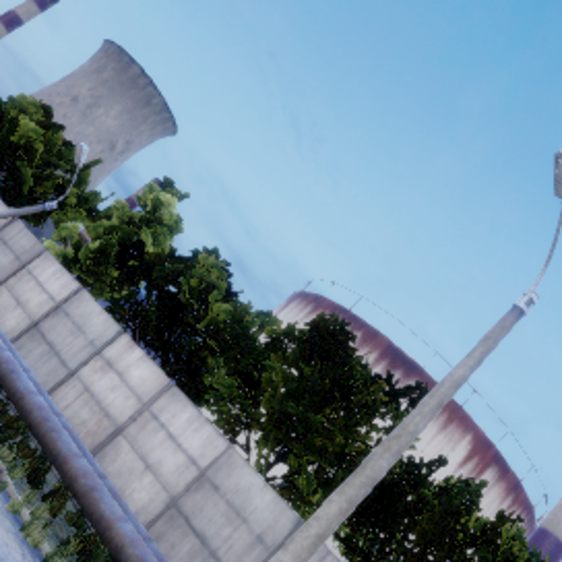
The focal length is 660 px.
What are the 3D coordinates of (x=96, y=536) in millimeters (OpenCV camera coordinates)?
(-3807, 5344, 14830)

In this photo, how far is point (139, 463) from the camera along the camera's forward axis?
697 inches

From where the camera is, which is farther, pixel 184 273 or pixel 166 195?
pixel 166 195

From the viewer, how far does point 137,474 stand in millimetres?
17531

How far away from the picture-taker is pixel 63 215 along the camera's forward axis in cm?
3477

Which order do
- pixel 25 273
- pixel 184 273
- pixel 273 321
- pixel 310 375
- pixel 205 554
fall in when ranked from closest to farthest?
pixel 205 554, pixel 310 375, pixel 25 273, pixel 184 273, pixel 273 321

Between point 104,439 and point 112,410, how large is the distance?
0.85 meters

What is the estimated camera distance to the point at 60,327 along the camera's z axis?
2185cm

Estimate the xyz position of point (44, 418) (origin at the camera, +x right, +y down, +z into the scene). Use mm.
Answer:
(-5183, 3009, 15635)

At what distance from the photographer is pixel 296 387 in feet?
65.2

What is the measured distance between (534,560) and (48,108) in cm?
3070

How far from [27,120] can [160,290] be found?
13.4 meters

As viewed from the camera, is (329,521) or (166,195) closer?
(329,521)

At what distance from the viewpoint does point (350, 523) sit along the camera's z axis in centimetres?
1774

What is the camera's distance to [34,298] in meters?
23.1

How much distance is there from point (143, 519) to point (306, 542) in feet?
26.1

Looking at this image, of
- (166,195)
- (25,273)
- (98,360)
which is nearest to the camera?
(98,360)

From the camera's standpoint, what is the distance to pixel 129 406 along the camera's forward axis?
1898cm

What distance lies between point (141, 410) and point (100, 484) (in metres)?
4.52

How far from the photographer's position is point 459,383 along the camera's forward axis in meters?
10.7

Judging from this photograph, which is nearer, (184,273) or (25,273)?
(25,273)

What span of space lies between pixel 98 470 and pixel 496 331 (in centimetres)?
956

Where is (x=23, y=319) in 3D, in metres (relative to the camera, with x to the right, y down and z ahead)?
(-8.22, 1.15, 22.62)
